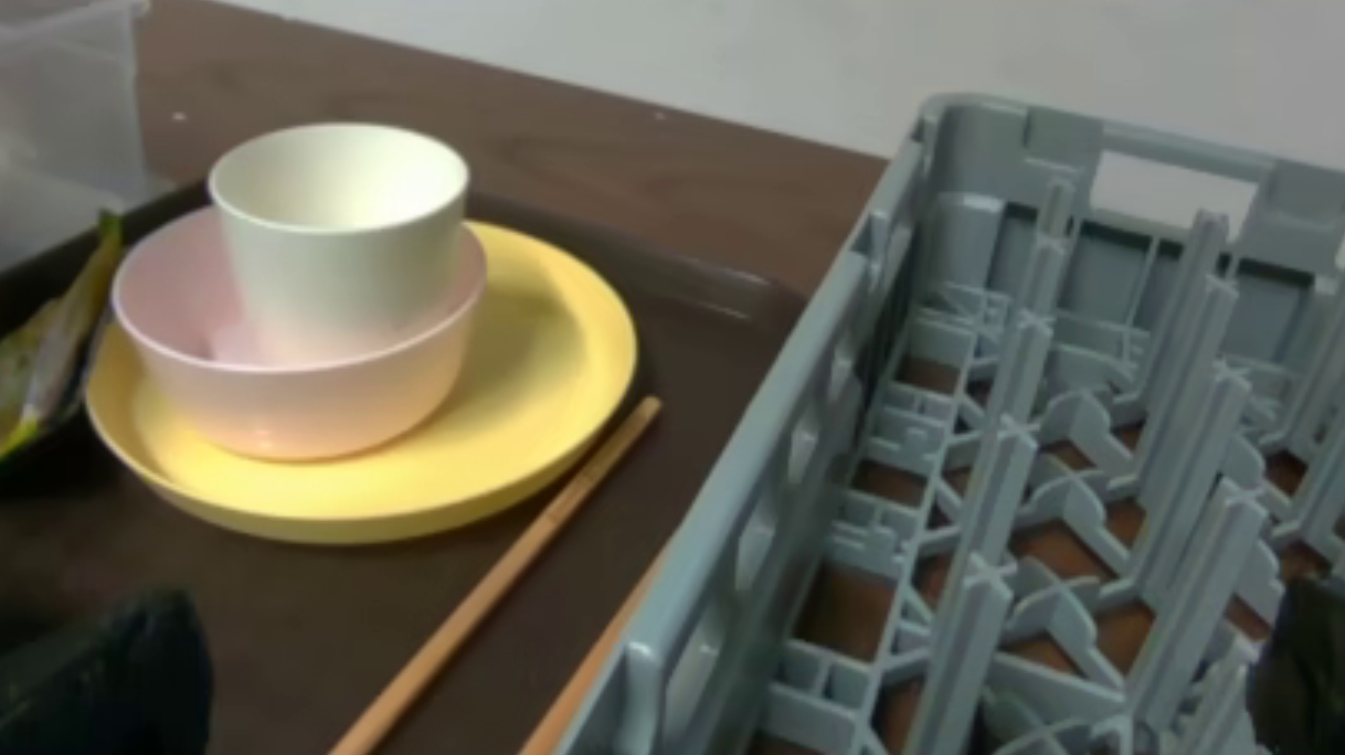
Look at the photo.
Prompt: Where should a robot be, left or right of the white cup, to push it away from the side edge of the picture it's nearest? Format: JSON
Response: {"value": "left"}

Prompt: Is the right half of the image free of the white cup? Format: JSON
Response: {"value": "yes"}

